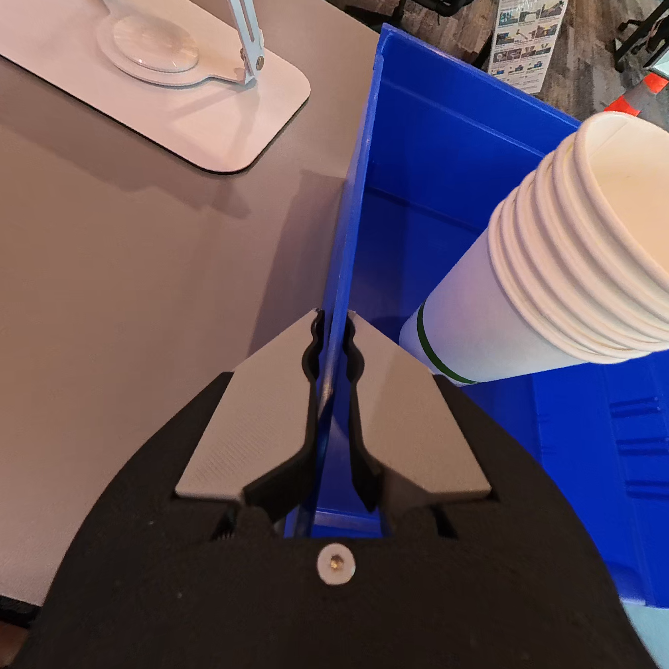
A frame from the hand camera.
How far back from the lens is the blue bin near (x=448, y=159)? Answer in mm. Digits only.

256

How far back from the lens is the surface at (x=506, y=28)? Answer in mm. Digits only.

1624

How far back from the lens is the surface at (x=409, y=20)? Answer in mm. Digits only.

2099

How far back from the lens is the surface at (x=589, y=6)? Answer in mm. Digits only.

3377

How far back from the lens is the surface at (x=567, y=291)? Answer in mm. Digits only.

112

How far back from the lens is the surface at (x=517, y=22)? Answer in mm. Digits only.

1593

